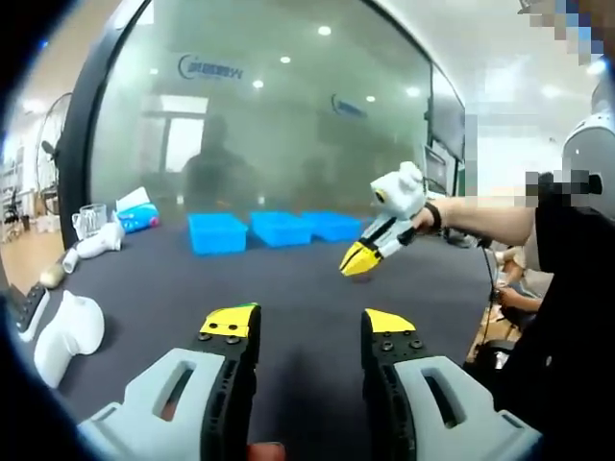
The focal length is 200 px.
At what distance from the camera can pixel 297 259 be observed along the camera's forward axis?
1.341 ft

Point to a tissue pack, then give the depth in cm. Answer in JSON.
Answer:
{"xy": [139, 216], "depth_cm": 39.9}

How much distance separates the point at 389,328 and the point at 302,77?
0.87 meters

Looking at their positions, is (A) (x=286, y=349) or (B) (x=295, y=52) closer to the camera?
(A) (x=286, y=349)

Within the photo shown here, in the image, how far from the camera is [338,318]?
23.5 centimetres

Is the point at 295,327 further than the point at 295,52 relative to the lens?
No

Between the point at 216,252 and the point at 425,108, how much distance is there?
1.62 meters

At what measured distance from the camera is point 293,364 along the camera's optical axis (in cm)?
15.6

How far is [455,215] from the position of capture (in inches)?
11.44

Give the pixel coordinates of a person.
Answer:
(566, 288)

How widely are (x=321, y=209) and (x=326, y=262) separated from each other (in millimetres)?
488

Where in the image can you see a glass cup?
(88, 219)

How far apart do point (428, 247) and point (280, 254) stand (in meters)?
0.47

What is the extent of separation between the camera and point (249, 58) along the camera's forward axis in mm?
527

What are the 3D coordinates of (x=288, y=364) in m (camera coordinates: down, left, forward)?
(0.129, 0.024, 0.155)

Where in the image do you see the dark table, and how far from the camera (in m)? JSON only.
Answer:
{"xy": [299, 288], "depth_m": 0.299}

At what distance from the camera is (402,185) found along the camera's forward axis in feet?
0.94

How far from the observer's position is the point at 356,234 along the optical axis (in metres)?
0.61

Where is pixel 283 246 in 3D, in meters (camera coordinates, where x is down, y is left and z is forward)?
(0.052, 0.073, 0.478)

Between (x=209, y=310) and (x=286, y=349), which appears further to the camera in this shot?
(x=209, y=310)

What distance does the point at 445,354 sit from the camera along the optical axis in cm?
15.8
